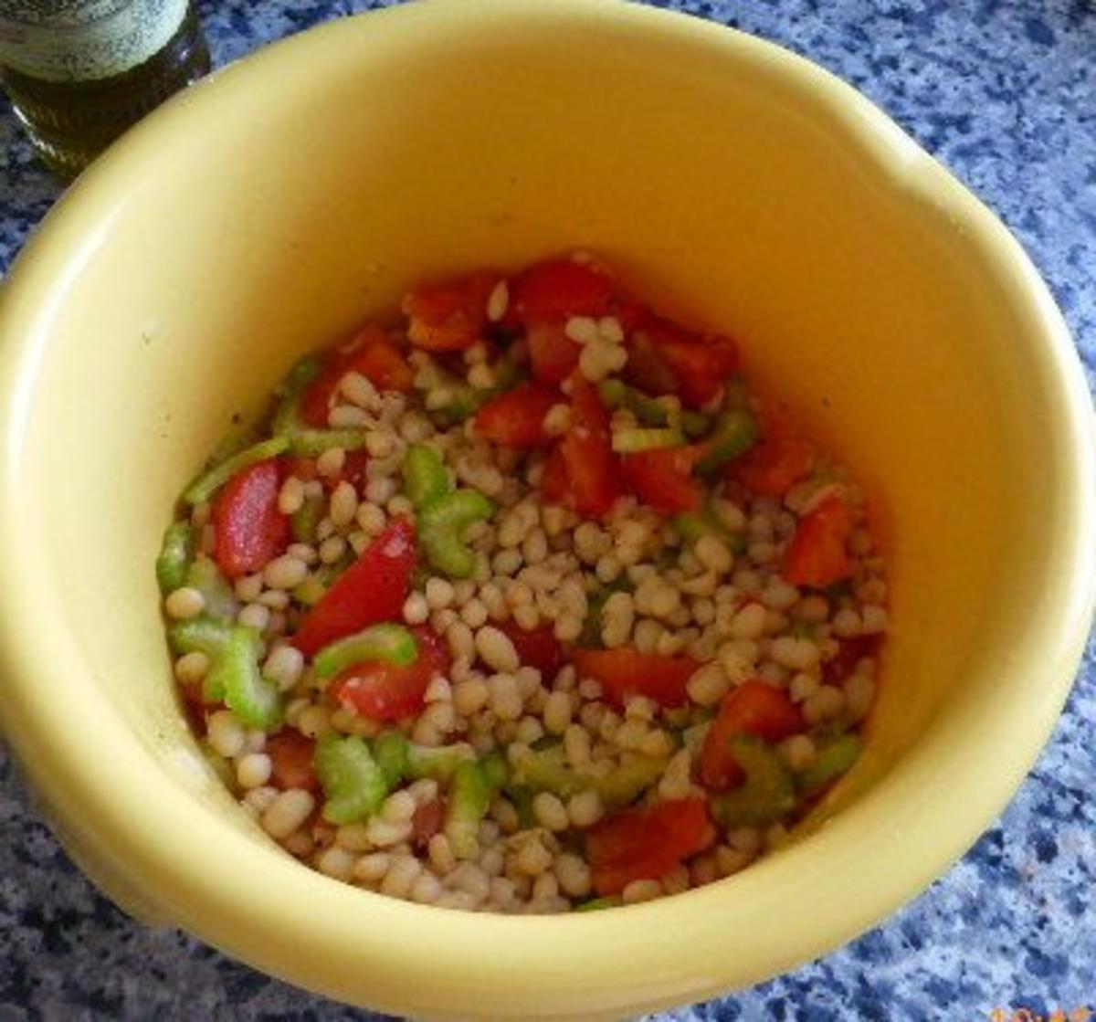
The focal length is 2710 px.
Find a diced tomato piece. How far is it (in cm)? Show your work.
Position in the image: (590, 453)
Edges: (580, 376), (595, 517)
Size in pixels = √((595 − 580)² + (517 − 376)²) = 142 px
Actual size ≈ 3.3 cm
Depth = focal length × actual size / size in pixels = 2710 × 3.3 / 142 = 63.0 cm
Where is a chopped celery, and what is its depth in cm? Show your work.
Position in the image: (582, 780)
Edges: (514, 771), (657, 780)
Size in pixels = √((657 − 514)² + (780 − 771)²) = 143 px
Actual size ≈ 3.1 cm
Depth = focal length × actual size / size in pixels = 2710 × 3.1 / 143 = 58.7 cm
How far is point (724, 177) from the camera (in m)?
0.619
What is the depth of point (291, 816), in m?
0.577
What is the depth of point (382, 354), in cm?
64.4
